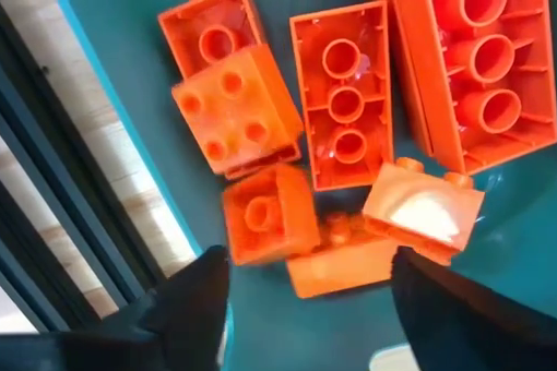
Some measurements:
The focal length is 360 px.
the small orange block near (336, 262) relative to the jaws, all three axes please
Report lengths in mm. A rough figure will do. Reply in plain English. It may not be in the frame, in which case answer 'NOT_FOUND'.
Seen from the gripper's frame, the fingertips reach the small orange block near (336, 262) by moving 13 mm to the right, 17 mm down and 28 mm forward.

